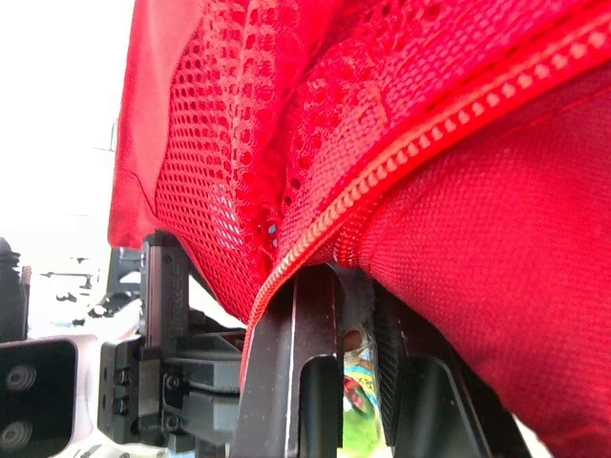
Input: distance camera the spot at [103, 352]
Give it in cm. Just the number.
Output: 14.8
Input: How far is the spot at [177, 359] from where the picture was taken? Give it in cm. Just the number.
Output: 14.6
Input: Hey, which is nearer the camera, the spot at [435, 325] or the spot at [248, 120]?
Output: spot at [435, 325]
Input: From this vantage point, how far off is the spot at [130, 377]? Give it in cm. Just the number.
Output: 14.1
